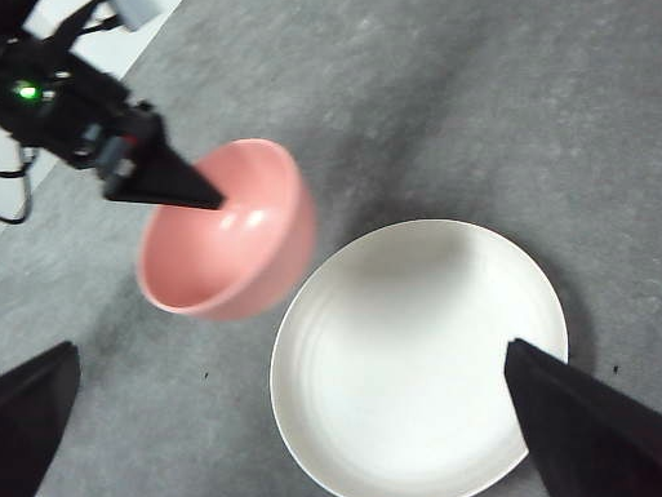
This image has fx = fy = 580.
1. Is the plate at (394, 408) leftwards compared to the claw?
no
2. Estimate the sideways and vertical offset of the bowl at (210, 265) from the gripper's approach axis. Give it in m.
Go 0.062 m left and 0.122 m down.
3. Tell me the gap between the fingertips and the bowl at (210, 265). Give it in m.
approx 0.327 m
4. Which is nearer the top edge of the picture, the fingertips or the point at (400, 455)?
The fingertips are closer to the top edge than the point at (400, 455).
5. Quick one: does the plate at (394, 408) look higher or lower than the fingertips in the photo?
In the photo, the plate at (394, 408) appears lower than the fingertips.
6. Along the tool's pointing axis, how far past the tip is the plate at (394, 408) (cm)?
The plate at (394, 408): 20.7 cm.
